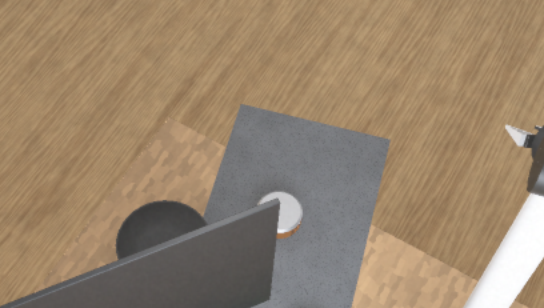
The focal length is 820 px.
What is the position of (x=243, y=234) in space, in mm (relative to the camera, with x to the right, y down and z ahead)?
(-36, 101, 1026)

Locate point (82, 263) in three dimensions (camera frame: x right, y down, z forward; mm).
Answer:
(-345, 198, 1467)

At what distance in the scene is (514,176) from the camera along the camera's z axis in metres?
2.387

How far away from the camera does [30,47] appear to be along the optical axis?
2553 mm

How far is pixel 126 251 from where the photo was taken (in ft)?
4.793

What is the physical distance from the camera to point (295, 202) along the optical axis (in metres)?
1.507

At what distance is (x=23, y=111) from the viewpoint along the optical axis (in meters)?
2.434

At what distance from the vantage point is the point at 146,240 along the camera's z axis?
4.887ft

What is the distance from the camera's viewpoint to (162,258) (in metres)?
0.979

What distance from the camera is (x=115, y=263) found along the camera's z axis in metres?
0.947

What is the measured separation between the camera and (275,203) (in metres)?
0.995
